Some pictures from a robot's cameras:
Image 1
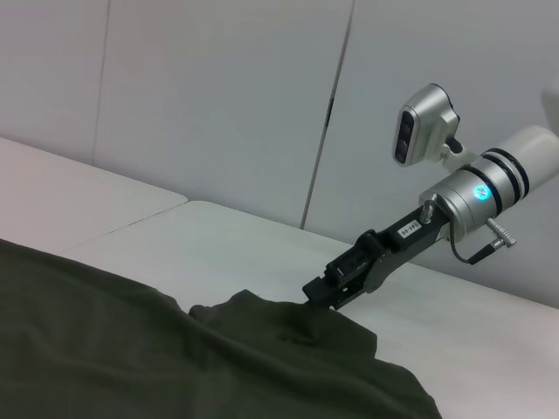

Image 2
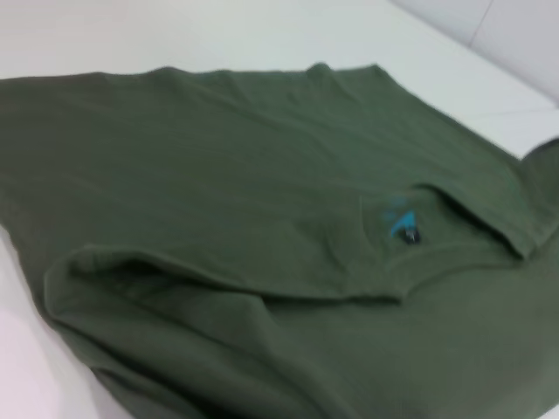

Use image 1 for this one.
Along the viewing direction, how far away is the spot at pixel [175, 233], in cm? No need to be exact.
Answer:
It's roughly 69 cm from the lens.
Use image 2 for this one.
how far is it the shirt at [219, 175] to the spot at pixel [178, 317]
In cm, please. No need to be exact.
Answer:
About 15 cm apart.
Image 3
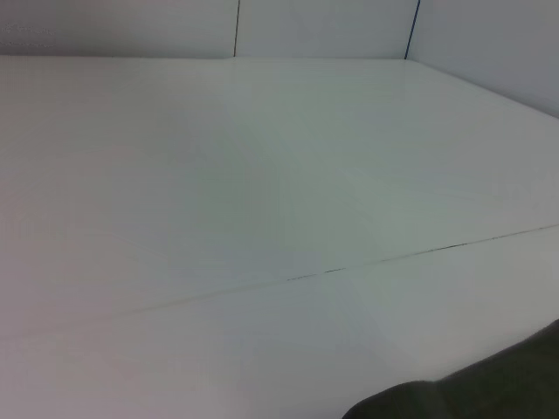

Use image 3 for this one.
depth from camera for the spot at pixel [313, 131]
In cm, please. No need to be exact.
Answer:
Roughly 62 cm.
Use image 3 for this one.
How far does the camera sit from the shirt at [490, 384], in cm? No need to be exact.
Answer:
Approximately 28 cm.
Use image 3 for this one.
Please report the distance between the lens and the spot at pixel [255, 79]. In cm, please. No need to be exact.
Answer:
Looks like 79 cm.
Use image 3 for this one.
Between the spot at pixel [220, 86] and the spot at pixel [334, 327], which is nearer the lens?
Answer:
The spot at pixel [334, 327], by the look of it.
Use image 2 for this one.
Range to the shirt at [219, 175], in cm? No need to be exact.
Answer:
It's about 41 cm away.
